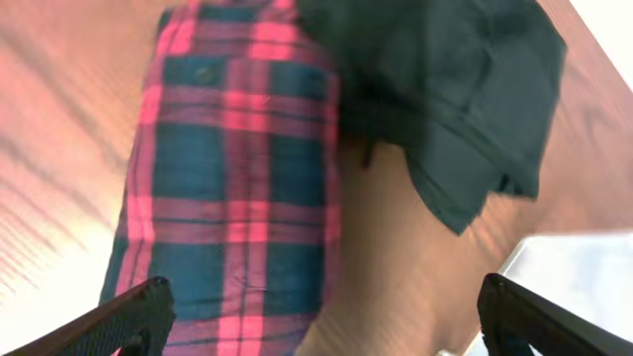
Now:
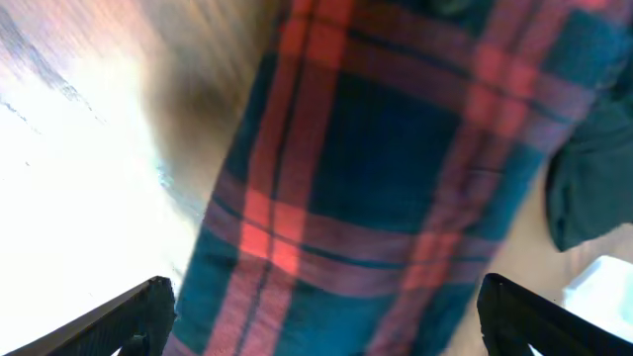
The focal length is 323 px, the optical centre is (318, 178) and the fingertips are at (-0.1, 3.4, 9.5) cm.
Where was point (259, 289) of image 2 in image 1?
[137, 255]
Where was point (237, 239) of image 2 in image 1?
[127, 231]
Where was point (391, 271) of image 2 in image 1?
[208, 226]
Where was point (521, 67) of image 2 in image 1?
[258, 96]
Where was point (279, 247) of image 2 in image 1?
[145, 226]
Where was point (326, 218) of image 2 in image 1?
[162, 198]
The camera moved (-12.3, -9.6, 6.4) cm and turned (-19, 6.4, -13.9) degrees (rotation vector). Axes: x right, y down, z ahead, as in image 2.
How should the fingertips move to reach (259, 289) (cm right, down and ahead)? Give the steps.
In image 1: (137, 255)
Lens distortion: small
Without the rotation = (137, 255) rotated by (19, -6.4, 13.9) degrees = (85, 95)
Disparity in y = 95 - 289 = -194 px
Pixels from centre = 95 - 178 = -83 px
Depth = (focal length × move down - pixels from centre × move ahead) / disparity = (323 × (-9.6) - (-83) × 6.4) / (-194) = (-3100.8 - (-531.2)) / (-194) = -2569.6 / (-194) = 13.2 cm
Right of the camera = (x - centre x) × depth / focal length = (259 - 318) × 13.2 / 323 = -2.4 cm
Down from the camera = (y - centre y) × depth / focal length = (289 - 178) × 13.2 / 323 = 4.5 cm
Offset = (right, down, depth) - fingertips = (-2.4, 4.5, 13.2) - (-0.1, 3.4, 9.5) = (-2.3, 1.1, 3.7) cm
Between the fingers? no
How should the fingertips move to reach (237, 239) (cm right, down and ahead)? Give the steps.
In image 1: (127, 231)
Lens distortion: small
Without the rotation = (127, 231) rotated by (19, -6.4, 13.9) degrees = (74, 66)
Disparity in y = 66 - 239 = -173 px
Pixels from centre = 66 - 178 = -112 px
Depth = (focal length × move down - pixels from centre × move ahead) / disparity = (323 × (-9.6) - (-112) × 6.4) / (-173) = (-3100.8 - (-716.8)) / (-173) = -2384 / (-173) = 13.8 cm
Right of the camera = (x - centre x) × depth / focal length = (237 - 318) × 13.8 / 323 = -3.5 cm
Down from the camera = (y - centre y) × depth / focal length = (239 - 178) × 13.8 / 323 = 2.6 cm
Offset = (right, down, depth) - fingertips = (-3.5, 2.6, 13.8) - (-0.1, 3.4, 9.5) = (-3.4, -0.8, 4.3) cm
Between the fingers? no
